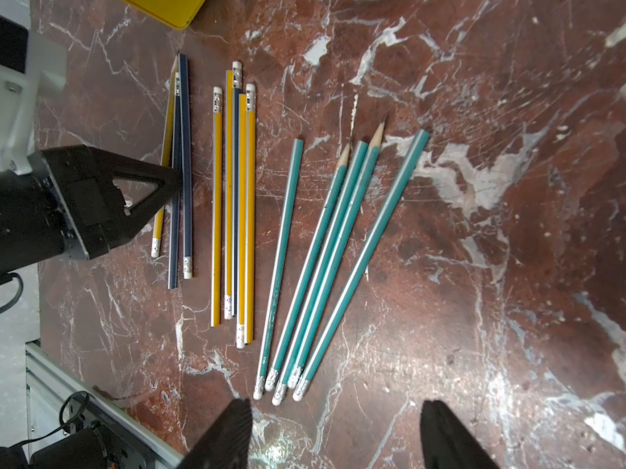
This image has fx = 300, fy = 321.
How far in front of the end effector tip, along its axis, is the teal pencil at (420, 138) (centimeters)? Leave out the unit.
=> 10.8
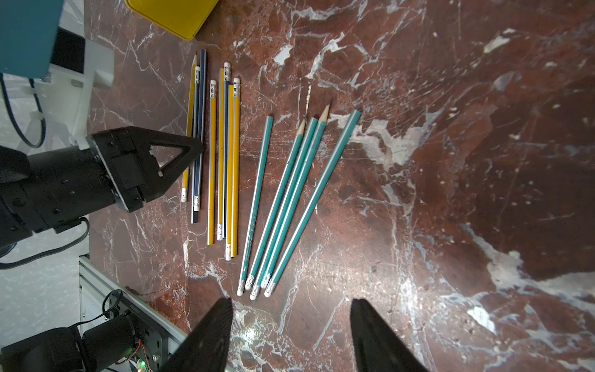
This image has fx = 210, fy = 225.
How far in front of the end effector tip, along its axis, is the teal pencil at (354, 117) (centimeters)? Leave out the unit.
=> 10.9
